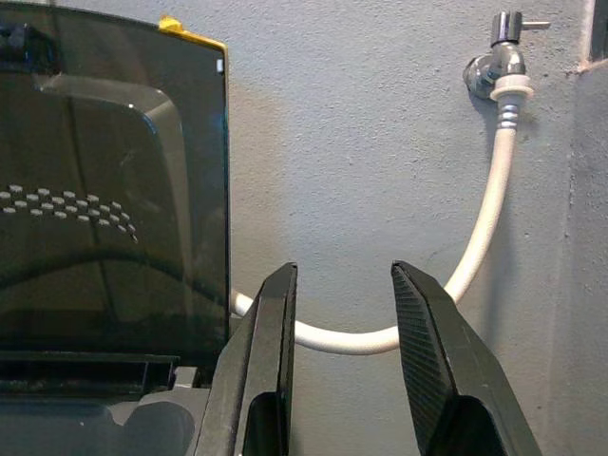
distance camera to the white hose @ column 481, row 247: 0.349m
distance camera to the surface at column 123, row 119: 0.291m
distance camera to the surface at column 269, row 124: 0.462m
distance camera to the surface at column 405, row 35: 0.445m
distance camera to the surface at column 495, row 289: 0.481m
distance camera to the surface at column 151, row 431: 0.296m
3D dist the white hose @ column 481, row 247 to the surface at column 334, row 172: 0.191m
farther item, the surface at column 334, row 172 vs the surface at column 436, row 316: the surface at column 334, row 172
